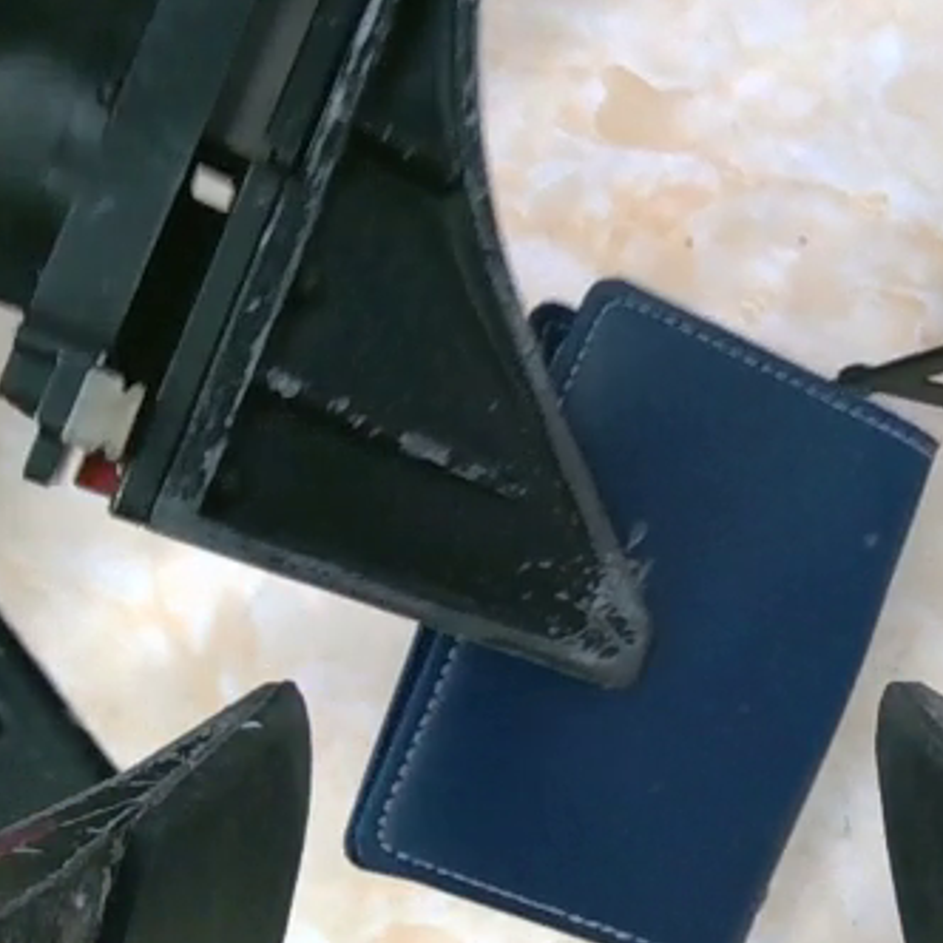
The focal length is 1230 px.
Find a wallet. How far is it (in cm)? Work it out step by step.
Pixel: (586, 802)
Endpoints: (538, 920), (752, 345)
Size in pixels = sqrt((752 - 538)^2 + (920 - 345)^2) = 614 px
Physical size ≈ 10.2 cm
Depth = focal length * physical size / size in pixels = 1230 * 10.2 / 614 = 20.4 cm
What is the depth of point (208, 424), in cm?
15.5
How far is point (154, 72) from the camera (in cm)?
14.4
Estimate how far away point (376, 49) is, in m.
0.16
